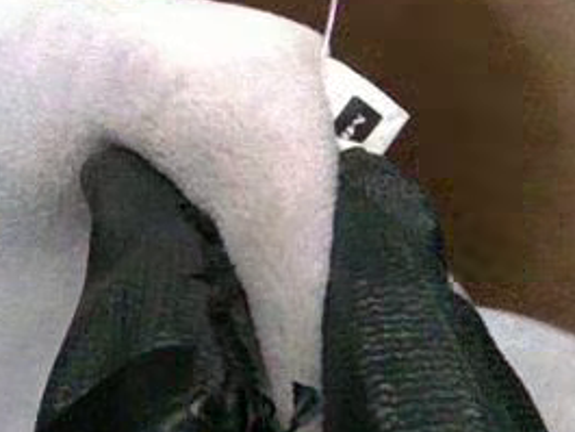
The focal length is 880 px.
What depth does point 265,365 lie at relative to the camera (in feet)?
0.220

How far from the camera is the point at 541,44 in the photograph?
0.527 meters

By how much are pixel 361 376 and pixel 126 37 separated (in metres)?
0.041

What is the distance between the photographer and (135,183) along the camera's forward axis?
0.251 ft

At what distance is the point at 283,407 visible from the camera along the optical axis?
0.067 metres

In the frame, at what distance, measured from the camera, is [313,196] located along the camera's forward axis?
0.071m

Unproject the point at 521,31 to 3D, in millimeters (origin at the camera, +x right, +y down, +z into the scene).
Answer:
(137, -110, 534)

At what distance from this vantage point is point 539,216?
46.8 centimetres

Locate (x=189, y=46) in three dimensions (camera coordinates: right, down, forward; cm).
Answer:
(-0.9, -1.5, 7.7)

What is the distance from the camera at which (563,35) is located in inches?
21.02

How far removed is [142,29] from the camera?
0.083m

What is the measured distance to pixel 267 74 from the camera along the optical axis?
75 mm

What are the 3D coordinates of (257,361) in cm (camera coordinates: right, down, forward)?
(-0.2, 1.0, 6.5)

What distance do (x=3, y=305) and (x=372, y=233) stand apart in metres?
0.061
